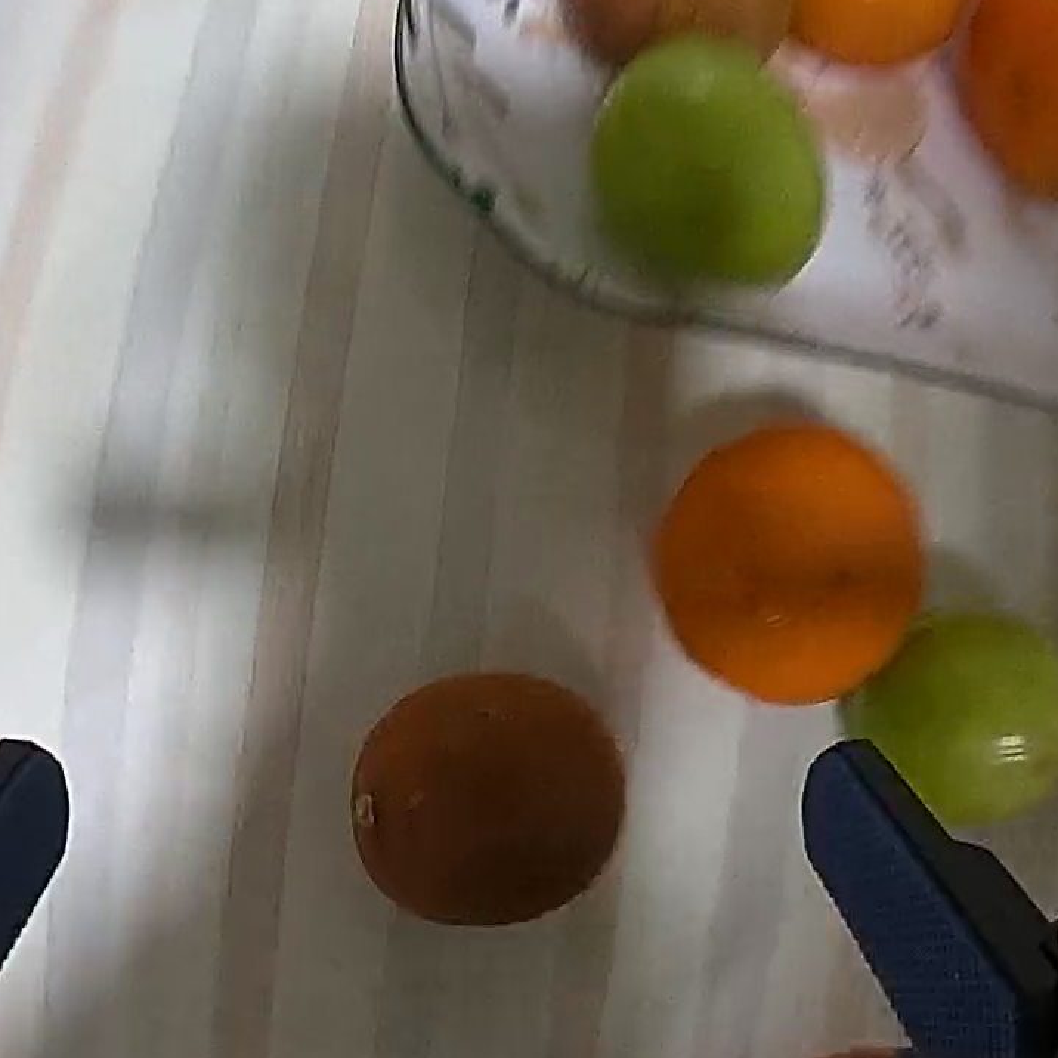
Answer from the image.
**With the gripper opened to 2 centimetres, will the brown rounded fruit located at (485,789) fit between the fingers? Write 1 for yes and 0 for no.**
0

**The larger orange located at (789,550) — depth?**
17.3 centimetres

